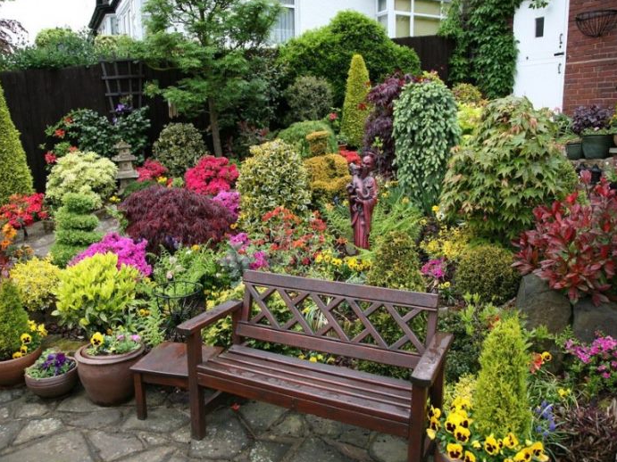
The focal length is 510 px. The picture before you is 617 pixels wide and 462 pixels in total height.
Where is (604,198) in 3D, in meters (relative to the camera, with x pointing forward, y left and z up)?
(3.66, -2.10, 0.23)

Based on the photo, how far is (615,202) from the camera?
11.8 feet

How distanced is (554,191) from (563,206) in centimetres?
48

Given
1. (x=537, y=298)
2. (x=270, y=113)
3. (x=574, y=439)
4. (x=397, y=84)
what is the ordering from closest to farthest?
(x=574, y=439), (x=537, y=298), (x=397, y=84), (x=270, y=113)

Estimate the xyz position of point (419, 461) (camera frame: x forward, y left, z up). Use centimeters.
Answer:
(266, -57, -119)

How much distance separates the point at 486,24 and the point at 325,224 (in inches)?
377

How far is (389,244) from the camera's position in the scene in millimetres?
3568

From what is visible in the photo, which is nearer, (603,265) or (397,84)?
(603,265)

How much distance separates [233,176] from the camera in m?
8.42

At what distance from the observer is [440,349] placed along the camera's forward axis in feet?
9.34

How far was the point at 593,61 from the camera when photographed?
10.5m

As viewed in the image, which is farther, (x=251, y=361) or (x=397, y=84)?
(x=397, y=84)

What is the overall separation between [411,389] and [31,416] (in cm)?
271

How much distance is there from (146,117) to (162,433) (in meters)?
8.40

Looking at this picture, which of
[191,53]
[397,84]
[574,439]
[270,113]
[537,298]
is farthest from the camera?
[270,113]

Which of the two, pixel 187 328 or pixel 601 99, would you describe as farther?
pixel 601 99

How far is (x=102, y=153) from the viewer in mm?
9711

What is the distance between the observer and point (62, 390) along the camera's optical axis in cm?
382

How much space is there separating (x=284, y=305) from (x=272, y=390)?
1061mm

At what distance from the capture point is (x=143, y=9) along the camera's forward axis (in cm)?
900

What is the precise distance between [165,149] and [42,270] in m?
5.31

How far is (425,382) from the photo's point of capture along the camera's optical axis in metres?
2.50

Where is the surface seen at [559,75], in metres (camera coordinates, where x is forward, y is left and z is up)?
(11.41, -5.58, 3.47)
